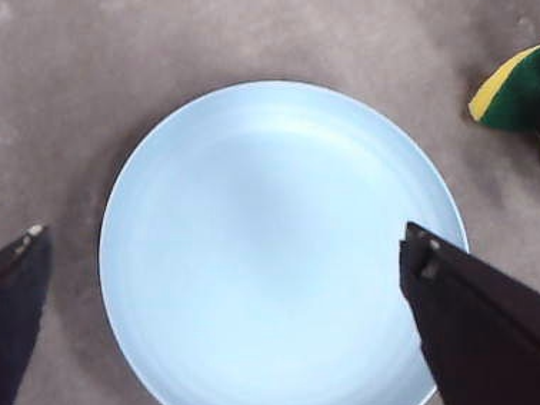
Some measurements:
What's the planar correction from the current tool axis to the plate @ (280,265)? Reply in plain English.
Shift 31 millimeters right and 140 millimeters down.
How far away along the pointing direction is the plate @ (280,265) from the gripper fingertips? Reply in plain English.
About 205 millimeters.
